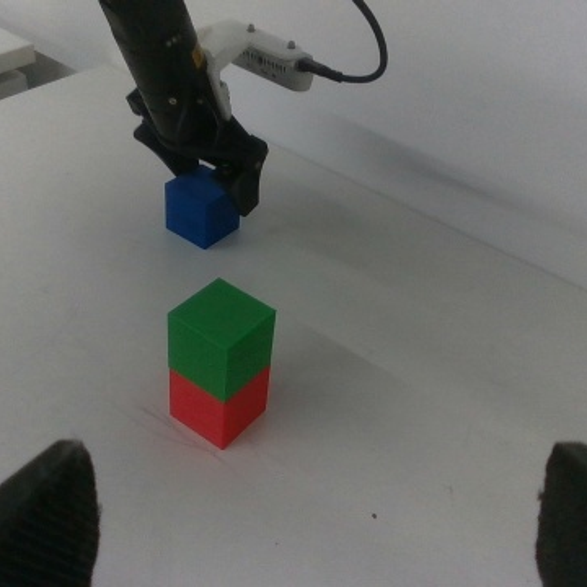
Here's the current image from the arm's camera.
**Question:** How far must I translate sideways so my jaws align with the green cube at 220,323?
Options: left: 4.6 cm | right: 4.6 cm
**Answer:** left: 4.6 cm

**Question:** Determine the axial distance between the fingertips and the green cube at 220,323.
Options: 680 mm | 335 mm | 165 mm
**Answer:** 335 mm

